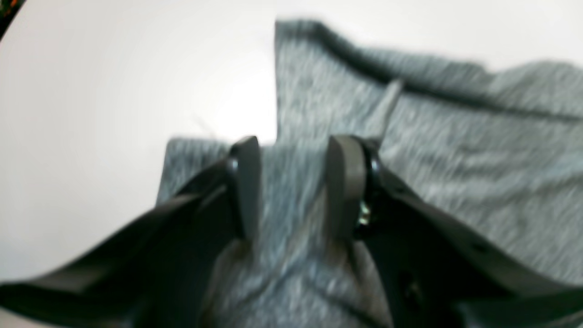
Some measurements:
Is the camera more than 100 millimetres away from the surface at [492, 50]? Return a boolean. True
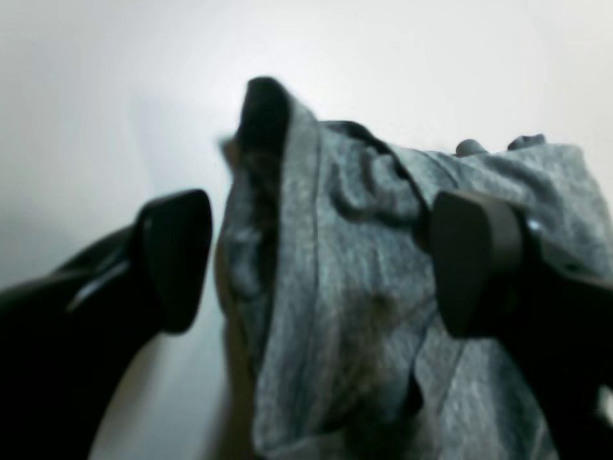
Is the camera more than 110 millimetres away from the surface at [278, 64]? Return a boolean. True
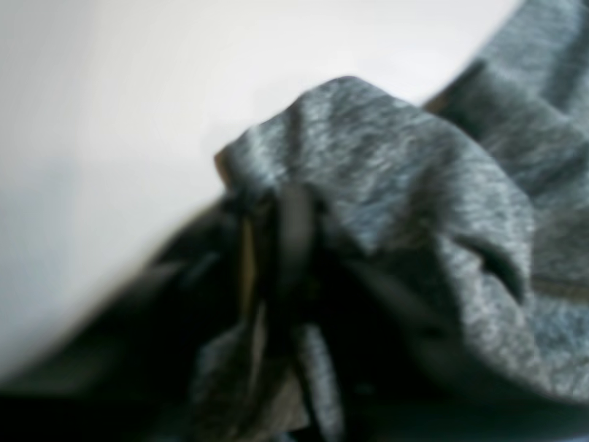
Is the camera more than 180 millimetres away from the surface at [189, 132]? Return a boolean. False
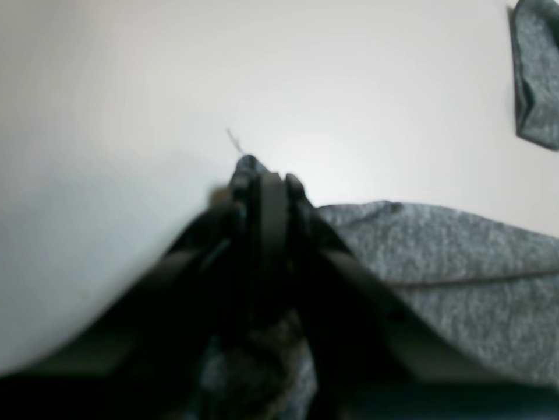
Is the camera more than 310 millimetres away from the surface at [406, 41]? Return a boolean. False
